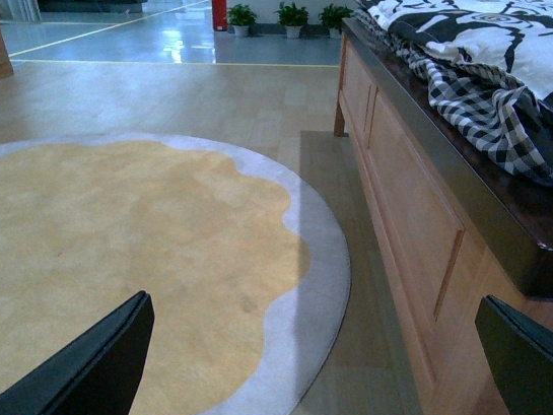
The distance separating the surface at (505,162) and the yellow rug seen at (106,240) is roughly 89.7 centimetres.
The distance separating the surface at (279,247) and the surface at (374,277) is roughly 23.4 centimetres.
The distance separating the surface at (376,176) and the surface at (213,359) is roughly 51.3 centimetres.
